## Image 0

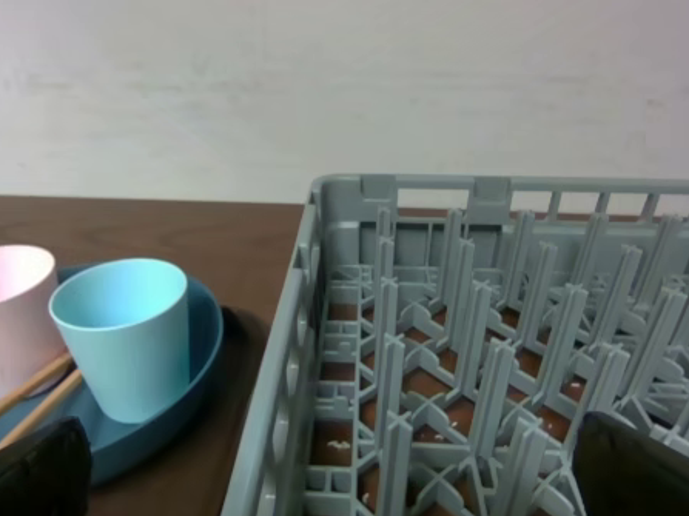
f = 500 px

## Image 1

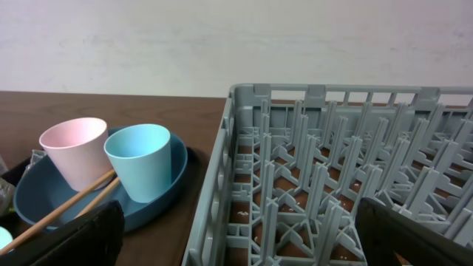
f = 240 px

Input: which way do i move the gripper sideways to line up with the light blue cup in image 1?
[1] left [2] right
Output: 1
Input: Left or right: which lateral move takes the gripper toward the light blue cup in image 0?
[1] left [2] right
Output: 1
